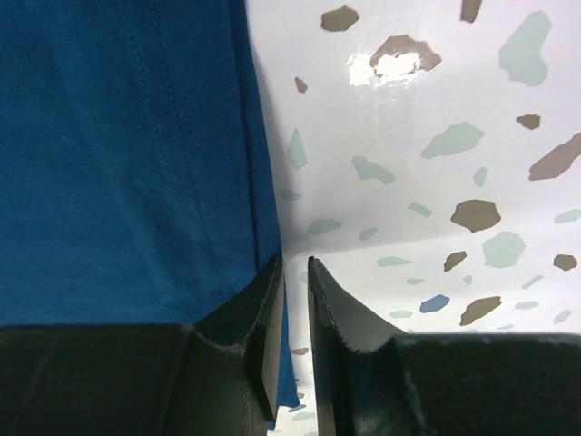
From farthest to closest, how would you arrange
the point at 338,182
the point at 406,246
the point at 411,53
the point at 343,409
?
1. the point at 406,246
2. the point at 338,182
3. the point at 411,53
4. the point at 343,409

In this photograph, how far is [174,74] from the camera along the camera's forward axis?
10.5cm

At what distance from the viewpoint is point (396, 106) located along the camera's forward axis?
4.57 inches

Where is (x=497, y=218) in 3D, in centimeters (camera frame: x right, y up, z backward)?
(8.3, 0.2, -14.7)

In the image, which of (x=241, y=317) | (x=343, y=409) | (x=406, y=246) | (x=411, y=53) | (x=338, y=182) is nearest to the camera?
(x=343, y=409)

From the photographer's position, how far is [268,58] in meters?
0.11

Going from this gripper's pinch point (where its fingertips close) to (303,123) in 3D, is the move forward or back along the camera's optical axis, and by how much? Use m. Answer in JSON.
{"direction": "back", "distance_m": 0.030}

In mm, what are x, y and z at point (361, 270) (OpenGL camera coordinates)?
(30, -22, -165)

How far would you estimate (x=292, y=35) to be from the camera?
102 mm

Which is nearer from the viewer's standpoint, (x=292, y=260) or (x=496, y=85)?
(x=496, y=85)

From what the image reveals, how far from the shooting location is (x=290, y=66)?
0.11m

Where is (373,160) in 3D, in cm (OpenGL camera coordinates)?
(2.7, 2.3, -12.9)

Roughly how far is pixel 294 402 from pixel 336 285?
0.16 meters

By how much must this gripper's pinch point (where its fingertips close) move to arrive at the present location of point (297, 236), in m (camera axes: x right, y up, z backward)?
(0.001, 0.012, -0.002)

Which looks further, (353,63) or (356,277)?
(356,277)

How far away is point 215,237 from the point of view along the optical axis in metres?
0.14

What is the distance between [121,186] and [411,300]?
142mm

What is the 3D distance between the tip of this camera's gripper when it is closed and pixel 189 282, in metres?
0.05

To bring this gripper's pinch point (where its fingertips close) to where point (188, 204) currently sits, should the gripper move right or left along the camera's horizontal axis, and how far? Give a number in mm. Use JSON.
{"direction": "left", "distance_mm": 40}

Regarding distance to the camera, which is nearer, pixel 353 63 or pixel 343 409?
pixel 343 409

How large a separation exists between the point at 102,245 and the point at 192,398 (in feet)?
0.43

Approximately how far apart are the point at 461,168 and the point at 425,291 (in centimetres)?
6.9

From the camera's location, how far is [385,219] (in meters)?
0.15

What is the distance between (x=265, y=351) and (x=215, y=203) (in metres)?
0.07

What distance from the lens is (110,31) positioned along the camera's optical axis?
0.319 ft

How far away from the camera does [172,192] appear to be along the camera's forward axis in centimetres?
13.0

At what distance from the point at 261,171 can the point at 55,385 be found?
0.10 metres
